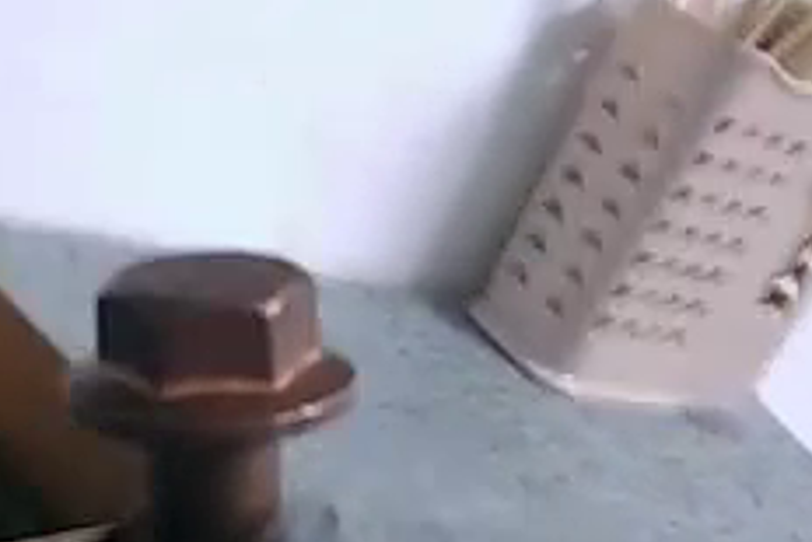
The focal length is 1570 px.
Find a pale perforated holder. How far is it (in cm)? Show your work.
Location: (705, 197)
Edge pixels: (619, 395), (770, 61)
Size in pixels = sqrt((770 - 619)^2 + (395 - 61)^2) = 367 px
Real size: about 15.8 cm
Distance = focal length * real size / size in pixels = 1570 * 15.8 / 367 = 67.6 cm
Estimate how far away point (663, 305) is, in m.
0.68
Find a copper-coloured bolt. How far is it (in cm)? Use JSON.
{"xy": [215, 358], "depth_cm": 11.0}
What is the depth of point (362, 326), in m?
0.62
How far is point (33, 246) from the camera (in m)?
0.56
